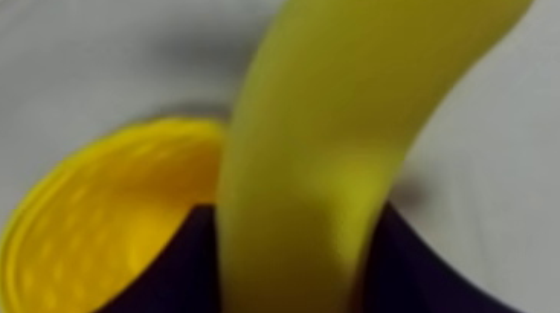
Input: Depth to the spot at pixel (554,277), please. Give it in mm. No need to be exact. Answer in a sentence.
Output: I'd estimate 318 mm.
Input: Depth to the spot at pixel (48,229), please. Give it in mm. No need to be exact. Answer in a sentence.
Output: I'd estimate 323 mm.
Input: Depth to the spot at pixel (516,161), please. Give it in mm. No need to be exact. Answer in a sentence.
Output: I'd estimate 324 mm.
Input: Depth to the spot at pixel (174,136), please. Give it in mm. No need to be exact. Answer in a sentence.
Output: I'd estimate 263 mm.
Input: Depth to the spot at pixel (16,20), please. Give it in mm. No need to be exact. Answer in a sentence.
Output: I'd estimate 424 mm.
